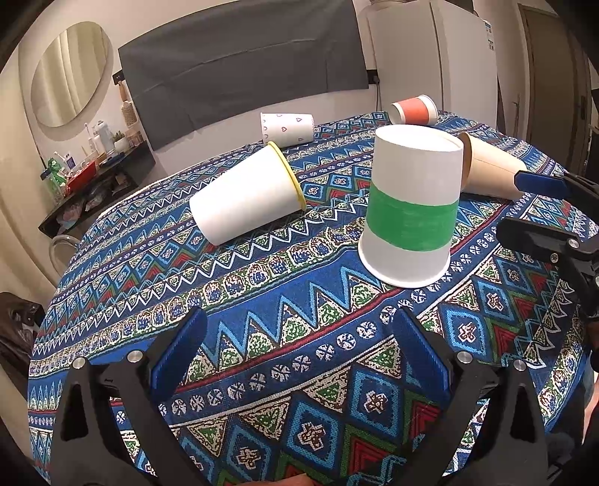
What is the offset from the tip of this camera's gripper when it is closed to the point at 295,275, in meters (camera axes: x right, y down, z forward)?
(-0.002, -0.011, 0.038)

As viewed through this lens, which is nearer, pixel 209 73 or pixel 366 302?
pixel 366 302

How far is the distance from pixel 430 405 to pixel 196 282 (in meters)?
0.191

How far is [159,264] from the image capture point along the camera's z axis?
207mm

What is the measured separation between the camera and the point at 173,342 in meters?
0.076

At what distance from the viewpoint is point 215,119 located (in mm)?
888

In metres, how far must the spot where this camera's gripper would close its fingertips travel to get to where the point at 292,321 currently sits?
0.018

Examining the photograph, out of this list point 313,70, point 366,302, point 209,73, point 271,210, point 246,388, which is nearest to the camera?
point 246,388

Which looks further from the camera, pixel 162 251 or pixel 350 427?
pixel 162 251

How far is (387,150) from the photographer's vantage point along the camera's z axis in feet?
0.338

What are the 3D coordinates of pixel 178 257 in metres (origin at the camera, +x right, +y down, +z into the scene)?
(-0.122, 0.014, 0.211)

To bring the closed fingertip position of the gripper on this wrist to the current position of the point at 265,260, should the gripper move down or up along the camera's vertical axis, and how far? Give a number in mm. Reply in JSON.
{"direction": "up", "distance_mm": 22}

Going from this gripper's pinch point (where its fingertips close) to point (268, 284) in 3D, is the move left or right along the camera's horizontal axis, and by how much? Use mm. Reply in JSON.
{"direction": "left", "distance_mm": 22}

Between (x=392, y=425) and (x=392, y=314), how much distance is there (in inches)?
2.70

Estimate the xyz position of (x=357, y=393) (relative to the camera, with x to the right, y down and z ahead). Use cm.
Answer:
(3.0, 7.8, 9.9)

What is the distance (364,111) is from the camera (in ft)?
3.511

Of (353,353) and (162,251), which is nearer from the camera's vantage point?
(353,353)

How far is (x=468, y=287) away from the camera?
0.418ft

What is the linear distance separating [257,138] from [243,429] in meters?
1.108

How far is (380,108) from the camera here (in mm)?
1073

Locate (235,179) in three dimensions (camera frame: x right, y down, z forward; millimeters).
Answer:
(-52, -52, 178)

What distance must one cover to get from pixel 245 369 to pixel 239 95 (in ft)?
3.500

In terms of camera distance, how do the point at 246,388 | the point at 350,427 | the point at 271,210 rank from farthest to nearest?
1. the point at 271,210
2. the point at 246,388
3. the point at 350,427

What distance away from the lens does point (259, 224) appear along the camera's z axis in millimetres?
198

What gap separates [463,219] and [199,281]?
0.246m

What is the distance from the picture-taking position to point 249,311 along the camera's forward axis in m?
0.151

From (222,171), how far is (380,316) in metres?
0.342
